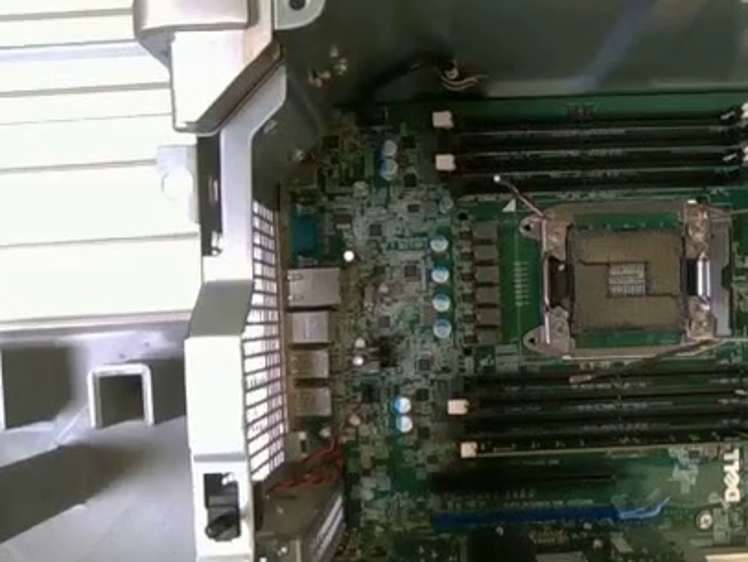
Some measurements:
1. Is the cpu socket broader than 160 mm?
no
2. In the image, does the cpu socket appear up or down from the green motherboard at column 671, row 391?
up
